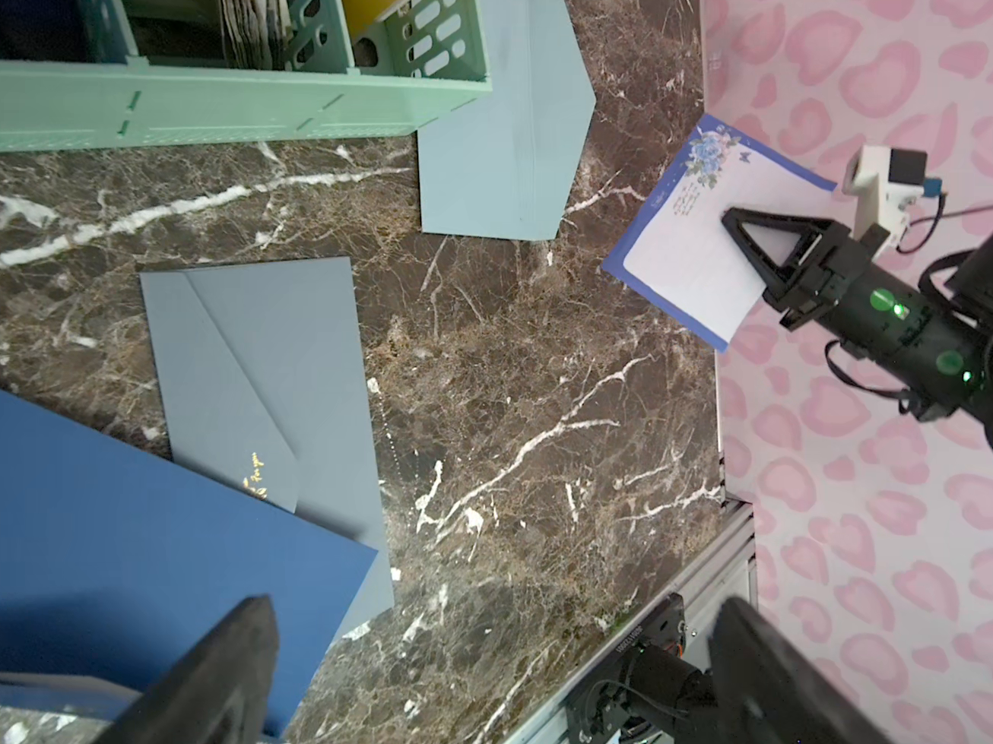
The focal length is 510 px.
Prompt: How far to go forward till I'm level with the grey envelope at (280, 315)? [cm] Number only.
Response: 20.2

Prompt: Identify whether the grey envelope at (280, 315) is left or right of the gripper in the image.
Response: left

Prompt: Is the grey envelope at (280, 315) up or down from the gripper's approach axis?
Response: down

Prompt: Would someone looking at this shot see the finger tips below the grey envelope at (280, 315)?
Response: yes

